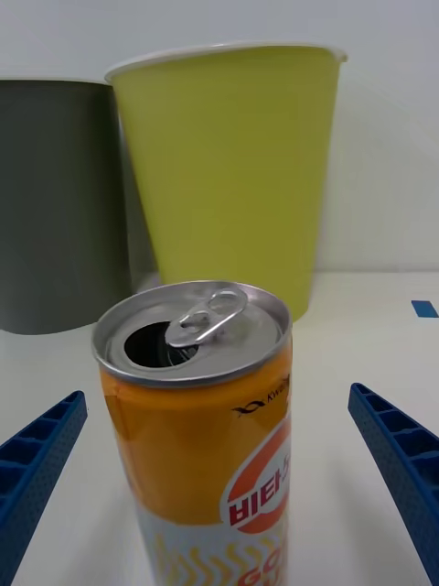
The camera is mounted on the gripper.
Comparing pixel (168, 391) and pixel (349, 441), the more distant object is pixel (349, 441).
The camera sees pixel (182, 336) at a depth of 9.0cm.
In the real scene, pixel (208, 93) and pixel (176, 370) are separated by 22.5cm, point to point.
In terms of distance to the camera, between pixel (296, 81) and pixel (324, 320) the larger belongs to pixel (324, 320).
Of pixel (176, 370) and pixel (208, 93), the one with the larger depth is pixel (208, 93).
